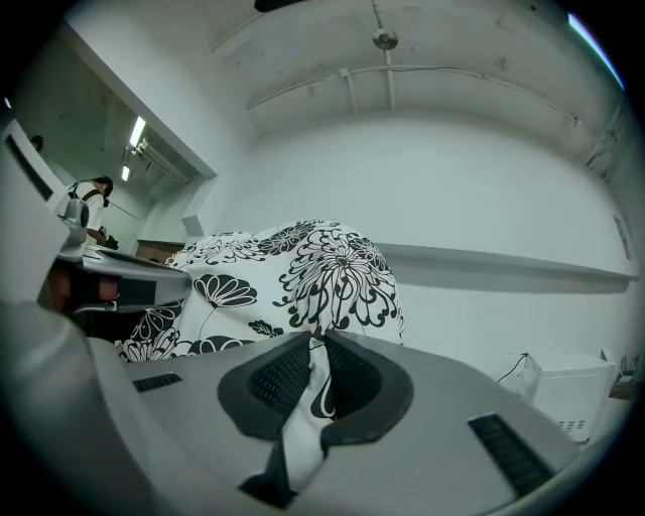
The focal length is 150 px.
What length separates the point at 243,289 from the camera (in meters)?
0.13

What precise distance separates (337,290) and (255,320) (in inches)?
2.93

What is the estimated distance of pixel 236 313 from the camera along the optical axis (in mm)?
119

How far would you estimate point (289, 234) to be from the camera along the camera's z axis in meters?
0.19

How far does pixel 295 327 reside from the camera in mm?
117

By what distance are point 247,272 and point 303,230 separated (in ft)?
0.27

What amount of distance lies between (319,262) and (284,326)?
0.209 feet

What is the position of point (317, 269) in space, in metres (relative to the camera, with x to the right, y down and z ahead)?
(-0.005, 0.012, 0.135)

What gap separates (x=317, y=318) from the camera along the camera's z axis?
112 millimetres

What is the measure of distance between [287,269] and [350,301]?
0.07 m

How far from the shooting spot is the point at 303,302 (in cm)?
12.2

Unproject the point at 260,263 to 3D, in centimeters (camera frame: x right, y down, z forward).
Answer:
(-6.5, 0.8, 15.2)

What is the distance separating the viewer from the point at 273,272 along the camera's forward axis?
0.15 meters

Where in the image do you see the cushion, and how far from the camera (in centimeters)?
[301, 278], 13.6 centimeters

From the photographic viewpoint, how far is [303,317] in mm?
118
